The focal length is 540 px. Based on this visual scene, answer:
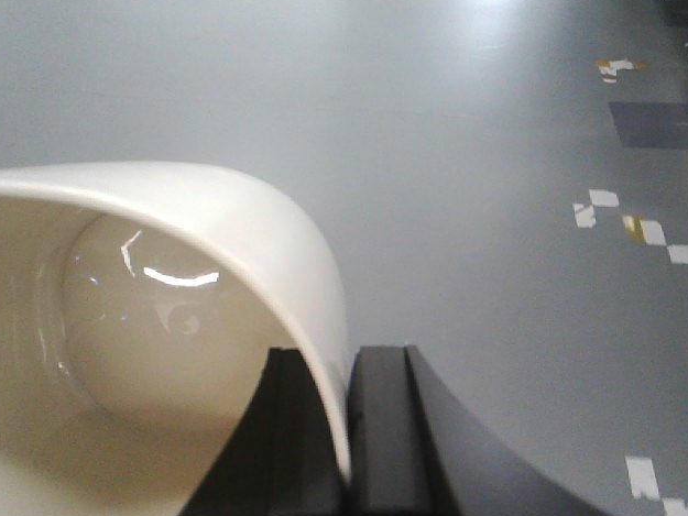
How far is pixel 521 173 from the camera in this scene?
1.482m

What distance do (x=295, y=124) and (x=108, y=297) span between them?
58.16 inches

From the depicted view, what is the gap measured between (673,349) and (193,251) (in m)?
1.310

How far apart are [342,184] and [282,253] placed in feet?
4.445

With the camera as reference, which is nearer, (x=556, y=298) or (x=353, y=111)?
(x=556, y=298)

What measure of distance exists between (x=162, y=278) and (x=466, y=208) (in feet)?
4.321

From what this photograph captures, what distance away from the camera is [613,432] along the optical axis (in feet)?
3.637

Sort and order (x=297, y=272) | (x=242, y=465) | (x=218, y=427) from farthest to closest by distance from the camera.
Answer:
(x=218, y=427) > (x=297, y=272) > (x=242, y=465)

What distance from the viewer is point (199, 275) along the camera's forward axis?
162mm

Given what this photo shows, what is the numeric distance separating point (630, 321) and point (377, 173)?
705 millimetres

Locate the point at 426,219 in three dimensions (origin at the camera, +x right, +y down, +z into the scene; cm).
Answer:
(21.1, -9.9, 138.9)

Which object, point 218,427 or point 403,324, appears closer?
point 218,427

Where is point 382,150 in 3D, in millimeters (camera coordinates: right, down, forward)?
(109, -305, 1525)

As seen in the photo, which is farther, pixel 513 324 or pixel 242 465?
pixel 513 324

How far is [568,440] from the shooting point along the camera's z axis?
112.9 centimetres

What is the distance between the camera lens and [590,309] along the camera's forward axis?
1241 millimetres

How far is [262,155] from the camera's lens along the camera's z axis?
1511 millimetres

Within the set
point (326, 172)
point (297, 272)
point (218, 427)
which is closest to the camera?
point (297, 272)

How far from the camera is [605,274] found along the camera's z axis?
1283mm

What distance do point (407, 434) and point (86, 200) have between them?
0.065m

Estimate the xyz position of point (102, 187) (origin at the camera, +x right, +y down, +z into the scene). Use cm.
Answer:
(-4.2, -1.2, 9.5)

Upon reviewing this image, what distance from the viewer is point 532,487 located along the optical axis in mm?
72

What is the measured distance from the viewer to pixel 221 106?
5.334 feet
